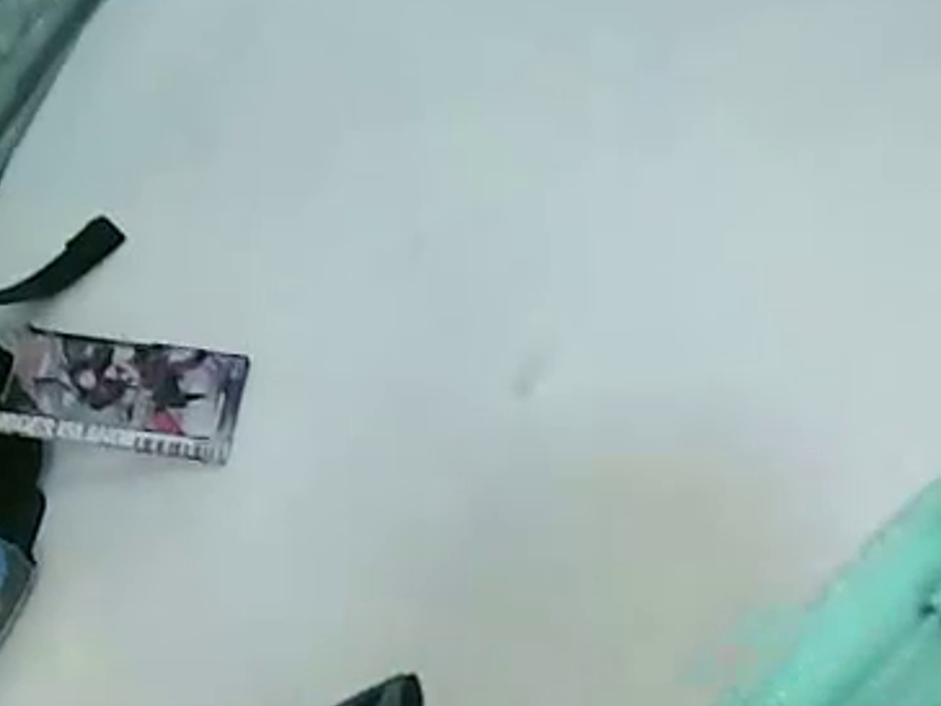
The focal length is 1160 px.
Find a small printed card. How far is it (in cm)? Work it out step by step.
Position in the image: (81, 389)
Edge pixels: (12, 378), (237, 411)
Size in the image = sqrt((237 - 12)^2 + (411 - 378)^2) = 227 px
Physical size: about 8.9 cm
Distance from the camera = focal length * physical size / size in the image = 1160 * 8.9 / 227 = 45.5 cm
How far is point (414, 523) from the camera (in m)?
0.418
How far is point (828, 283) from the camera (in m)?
0.395
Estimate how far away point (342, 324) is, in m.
0.470
